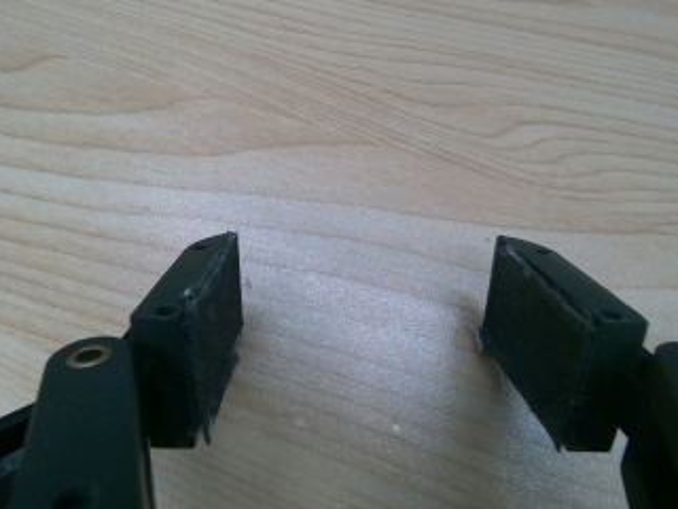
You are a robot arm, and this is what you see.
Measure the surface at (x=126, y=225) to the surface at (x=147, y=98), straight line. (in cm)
4.7
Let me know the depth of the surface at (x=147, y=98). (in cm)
14.2
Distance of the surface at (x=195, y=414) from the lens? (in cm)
7.1
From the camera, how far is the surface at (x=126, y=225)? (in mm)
119
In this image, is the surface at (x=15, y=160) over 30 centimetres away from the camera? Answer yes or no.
no
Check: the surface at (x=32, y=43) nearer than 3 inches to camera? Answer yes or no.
no
